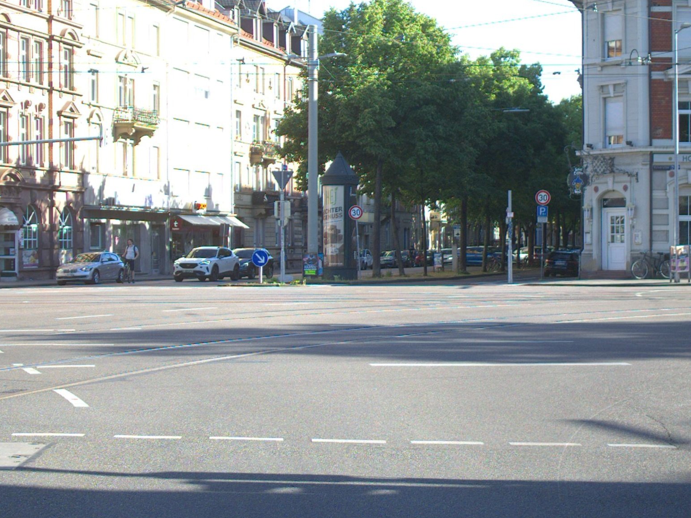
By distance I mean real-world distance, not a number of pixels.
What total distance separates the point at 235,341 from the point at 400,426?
863 centimetres

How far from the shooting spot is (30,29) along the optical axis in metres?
69.9

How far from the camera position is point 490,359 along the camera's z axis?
18213 mm

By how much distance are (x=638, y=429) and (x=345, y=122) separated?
188ft

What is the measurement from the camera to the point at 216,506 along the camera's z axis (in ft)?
27.5

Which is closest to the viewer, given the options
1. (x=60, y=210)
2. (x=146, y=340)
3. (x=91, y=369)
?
(x=91, y=369)

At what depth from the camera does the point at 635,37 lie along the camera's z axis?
192ft

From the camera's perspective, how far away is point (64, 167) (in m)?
73.2

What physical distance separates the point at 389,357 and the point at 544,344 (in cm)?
293

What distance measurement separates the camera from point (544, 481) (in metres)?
9.43

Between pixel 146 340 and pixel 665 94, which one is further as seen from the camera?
pixel 665 94

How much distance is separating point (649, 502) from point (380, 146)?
59.2 metres

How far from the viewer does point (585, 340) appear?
2072 centimetres

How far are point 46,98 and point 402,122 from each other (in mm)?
17085

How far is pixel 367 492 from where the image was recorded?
29.1ft

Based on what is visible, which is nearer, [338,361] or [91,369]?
[91,369]

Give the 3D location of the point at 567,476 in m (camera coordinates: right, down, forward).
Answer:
(1.39, 1.36, 9.69)

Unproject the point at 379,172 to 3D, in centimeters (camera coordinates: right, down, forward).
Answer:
(165, -419, 7488)

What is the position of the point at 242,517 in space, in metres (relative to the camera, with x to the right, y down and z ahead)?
(-0.54, 1.34, 8.05)

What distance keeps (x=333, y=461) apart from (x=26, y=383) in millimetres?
5656

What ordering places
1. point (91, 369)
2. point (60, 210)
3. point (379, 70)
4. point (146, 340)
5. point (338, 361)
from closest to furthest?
point (91, 369) < point (338, 361) < point (146, 340) < point (379, 70) < point (60, 210)

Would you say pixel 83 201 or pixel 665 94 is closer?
pixel 665 94

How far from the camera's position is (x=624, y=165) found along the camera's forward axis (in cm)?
5896
